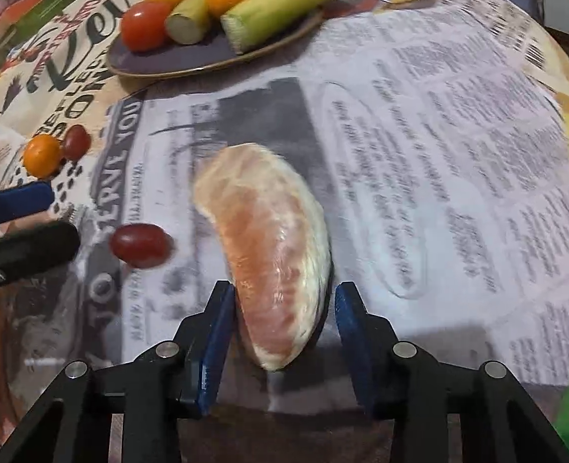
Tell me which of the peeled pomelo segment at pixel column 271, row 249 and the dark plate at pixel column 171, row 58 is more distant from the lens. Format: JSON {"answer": "dark plate"}
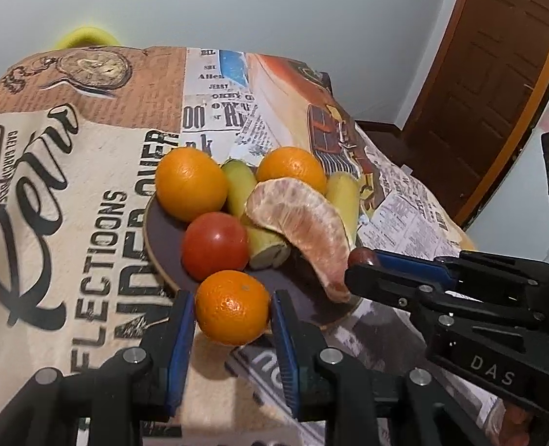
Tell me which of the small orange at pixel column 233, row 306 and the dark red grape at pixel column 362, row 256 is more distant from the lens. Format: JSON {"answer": "dark red grape"}
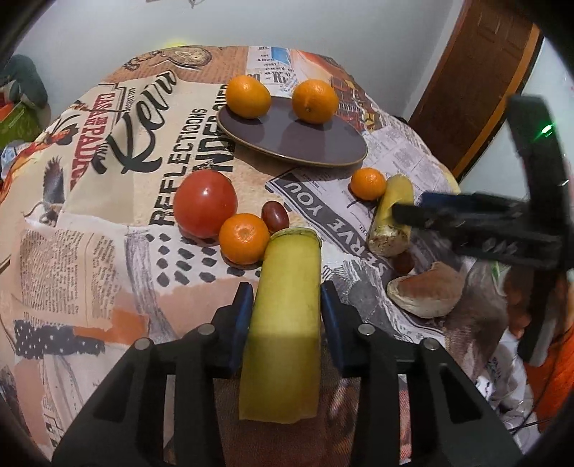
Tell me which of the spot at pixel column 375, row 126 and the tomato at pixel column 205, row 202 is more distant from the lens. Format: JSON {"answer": "spot at pixel column 375, row 126"}
